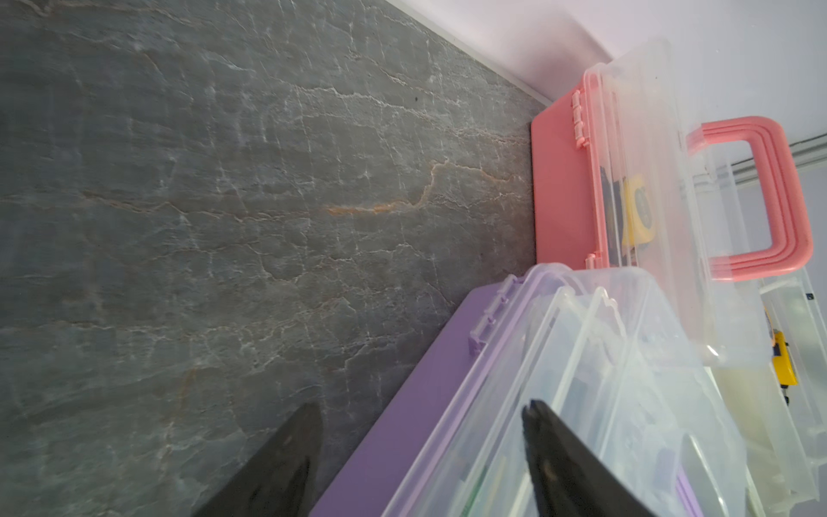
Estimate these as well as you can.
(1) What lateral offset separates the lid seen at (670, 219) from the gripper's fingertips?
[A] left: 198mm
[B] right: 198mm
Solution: [B]
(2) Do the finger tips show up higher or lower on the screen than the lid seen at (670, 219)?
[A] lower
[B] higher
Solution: [A]
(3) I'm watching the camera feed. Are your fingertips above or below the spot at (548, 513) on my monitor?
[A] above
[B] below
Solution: [A]
